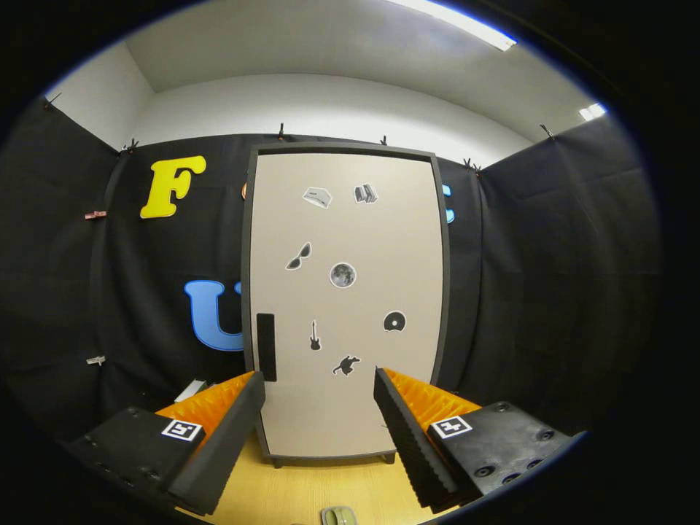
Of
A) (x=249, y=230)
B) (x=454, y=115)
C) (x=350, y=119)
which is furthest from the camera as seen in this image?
(x=454, y=115)

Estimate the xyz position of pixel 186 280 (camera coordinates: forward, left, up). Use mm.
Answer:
(697, 571, -68)

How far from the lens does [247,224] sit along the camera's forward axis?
0.35 metres

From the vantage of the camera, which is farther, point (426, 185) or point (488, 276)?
point (488, 276)

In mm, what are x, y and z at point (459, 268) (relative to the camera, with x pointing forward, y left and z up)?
(1076, -530, -29)

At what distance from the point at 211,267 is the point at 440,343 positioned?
740 mm

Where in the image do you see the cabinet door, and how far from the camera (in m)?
(346,307), 0.372 m

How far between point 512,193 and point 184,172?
1.32m

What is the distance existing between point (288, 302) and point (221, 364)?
2.088 ft

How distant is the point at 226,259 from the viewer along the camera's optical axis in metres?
0.74

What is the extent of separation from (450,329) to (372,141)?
3.598 ft

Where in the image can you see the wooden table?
(313, 488)

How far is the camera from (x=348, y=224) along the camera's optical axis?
14.90 inches

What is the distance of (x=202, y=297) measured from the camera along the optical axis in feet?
2.34

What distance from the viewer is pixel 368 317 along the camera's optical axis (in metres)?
0.38

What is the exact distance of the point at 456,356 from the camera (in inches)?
40.36

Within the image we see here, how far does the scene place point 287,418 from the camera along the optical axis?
345 millimetres

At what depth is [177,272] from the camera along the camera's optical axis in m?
0.69

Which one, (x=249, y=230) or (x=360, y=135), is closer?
(x=249, y=230)
